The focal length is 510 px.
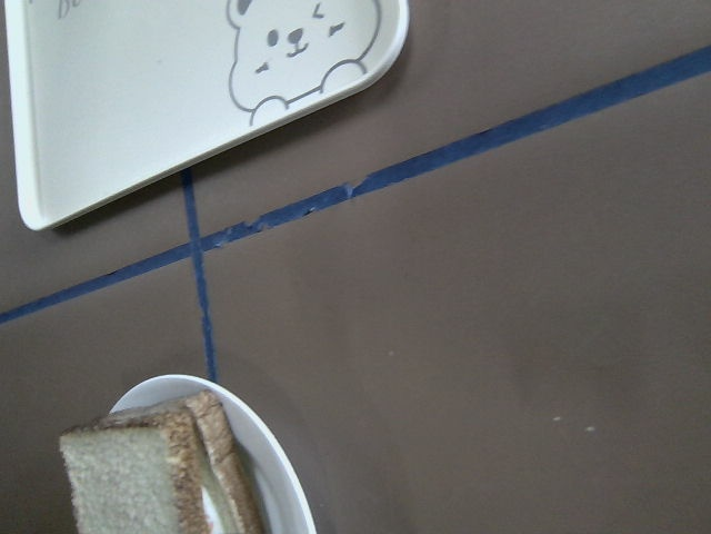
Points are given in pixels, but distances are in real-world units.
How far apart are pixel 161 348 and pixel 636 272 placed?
0.999 feet

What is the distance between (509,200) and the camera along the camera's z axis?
0.798ft

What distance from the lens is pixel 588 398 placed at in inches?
8.79

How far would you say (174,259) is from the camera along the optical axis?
363 millimetres

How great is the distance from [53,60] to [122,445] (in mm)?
362

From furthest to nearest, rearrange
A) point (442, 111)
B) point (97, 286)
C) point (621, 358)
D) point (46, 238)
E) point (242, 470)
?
point (46, 238)
point (97, 286)
point (242, 470)
point (442, 111)
point (621, 358)

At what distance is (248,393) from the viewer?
1.059 feet

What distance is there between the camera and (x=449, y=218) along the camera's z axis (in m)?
0.258

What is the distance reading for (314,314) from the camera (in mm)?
299

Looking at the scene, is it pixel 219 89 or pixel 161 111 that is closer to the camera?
pixel 219 89

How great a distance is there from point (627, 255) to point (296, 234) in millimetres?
177

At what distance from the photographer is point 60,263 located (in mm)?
439

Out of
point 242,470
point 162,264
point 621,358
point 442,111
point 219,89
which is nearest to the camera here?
point 621,358

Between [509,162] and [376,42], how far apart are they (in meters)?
0.101

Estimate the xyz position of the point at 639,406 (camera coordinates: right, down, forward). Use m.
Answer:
(0.118, 0.059, 0.213)

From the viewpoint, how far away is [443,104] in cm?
26.1

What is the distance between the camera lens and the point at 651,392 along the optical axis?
0.692 ft

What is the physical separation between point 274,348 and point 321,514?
0.098 m

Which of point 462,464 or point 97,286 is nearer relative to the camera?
point 462,464

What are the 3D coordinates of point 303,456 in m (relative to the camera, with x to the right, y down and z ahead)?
(-0.030, 0.112, 0.299)

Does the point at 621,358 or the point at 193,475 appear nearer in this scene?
the point at 621,358

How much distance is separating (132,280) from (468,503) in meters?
0.282

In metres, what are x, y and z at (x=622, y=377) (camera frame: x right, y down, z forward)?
(0.113, 0.048, 0.216)
